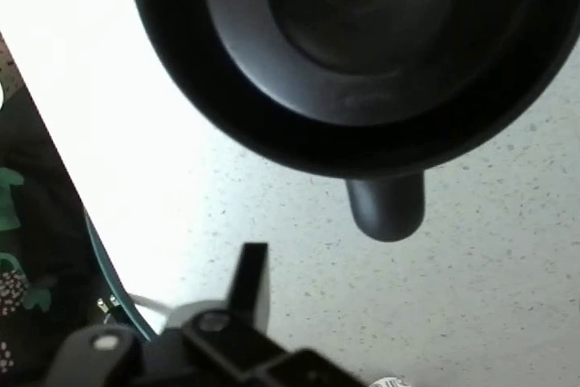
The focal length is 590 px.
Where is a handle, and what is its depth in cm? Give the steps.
Pixel: (385, 199)
Opposite edges: (351, 212), (424, 205)
Size in the image = sqrt((424 - 351)**2 + (212 - 205)**2) = 73 px
Physical size ~ 2.7 cm
Distance from the camera = focal length * physical size / size in the image = 590 * 2.7 / 73 = 21.8 cm
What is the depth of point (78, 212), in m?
0.808
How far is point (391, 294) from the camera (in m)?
0.452
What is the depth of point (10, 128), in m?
0.807
